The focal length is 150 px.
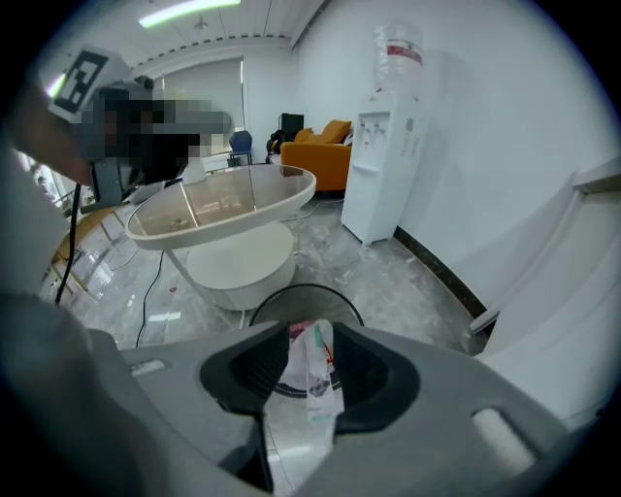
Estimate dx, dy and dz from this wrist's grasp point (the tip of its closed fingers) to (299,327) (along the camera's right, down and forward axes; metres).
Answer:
(-0.028, 0.168, 0.269)

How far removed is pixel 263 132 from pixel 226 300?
3669 millimetres

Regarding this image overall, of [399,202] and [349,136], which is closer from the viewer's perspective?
[399,202]

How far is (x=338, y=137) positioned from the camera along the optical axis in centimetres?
119.5

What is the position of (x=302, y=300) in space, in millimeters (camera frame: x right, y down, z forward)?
(-43, 227, 611)

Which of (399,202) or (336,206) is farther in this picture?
(336,206)

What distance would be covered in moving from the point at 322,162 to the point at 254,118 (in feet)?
9.188

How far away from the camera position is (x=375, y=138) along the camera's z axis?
62.0 centimetres

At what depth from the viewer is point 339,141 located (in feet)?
4.005

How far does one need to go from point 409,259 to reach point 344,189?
36.56 inches

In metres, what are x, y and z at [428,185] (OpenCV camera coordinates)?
(0.679, -0.364, 0.681)

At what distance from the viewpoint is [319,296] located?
63.1 centimetres

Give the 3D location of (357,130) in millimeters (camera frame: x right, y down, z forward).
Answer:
(266, -689, 698)

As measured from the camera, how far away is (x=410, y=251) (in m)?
0.909

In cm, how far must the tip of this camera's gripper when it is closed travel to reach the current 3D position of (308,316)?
50.1

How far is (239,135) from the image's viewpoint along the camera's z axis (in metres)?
2.269

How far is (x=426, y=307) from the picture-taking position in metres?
0.586

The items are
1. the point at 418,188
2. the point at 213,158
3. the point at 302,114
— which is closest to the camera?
the point at 418,188

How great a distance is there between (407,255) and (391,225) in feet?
0.751

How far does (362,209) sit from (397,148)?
0.394 metres

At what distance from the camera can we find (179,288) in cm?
59.7

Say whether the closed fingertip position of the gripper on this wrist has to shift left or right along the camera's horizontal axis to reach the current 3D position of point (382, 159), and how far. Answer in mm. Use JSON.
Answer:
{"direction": "right", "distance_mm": 356}

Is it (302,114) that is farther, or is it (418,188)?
(302,114)

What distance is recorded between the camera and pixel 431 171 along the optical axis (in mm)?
636

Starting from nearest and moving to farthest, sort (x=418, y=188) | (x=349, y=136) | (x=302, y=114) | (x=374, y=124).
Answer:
(x=374, y=124)
(x=418, y=188)
(x=349, y=136)
(x=302, y=114)

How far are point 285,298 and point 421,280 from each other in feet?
2.479

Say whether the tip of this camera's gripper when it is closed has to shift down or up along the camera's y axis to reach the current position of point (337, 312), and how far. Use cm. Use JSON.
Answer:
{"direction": "down", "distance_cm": 21.5}
